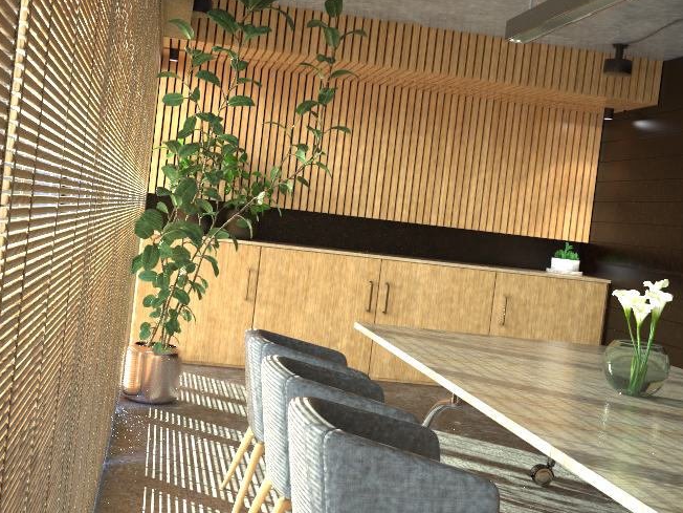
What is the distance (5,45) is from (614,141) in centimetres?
986

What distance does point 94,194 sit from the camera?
94.1 inches

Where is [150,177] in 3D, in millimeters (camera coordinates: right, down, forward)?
(-1983, -815, 9543)

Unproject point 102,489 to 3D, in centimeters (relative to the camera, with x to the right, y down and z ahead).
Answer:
(-128, 125, 494)

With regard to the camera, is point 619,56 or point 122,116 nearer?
point 122,116

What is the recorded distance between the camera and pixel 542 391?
4132 millimetres

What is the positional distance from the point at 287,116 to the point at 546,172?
2.93m

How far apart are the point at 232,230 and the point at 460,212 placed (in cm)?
257

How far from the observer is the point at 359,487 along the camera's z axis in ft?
9.46

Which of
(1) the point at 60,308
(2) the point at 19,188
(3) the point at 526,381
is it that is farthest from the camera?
(3) the point at 526,381

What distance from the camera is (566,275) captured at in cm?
990

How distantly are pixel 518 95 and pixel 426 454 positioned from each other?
6850mm

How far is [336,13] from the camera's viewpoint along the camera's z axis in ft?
23.5

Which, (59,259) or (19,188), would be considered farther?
(59,259)

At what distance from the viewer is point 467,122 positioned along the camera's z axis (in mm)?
10149

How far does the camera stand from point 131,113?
157 inches

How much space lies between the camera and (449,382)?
410cm

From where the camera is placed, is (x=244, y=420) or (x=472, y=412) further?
(x=472, y=412)

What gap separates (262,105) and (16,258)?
28.5 ft

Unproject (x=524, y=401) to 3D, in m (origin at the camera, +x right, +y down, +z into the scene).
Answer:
(0.74, 0.59, 3.83)

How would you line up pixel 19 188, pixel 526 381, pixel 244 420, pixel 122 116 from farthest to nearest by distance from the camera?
1. pixel 244 420
2. pixel 526 381
3. pixel 122 116
4. pixel 19 188

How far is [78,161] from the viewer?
185cm

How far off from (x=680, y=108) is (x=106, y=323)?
269 inches
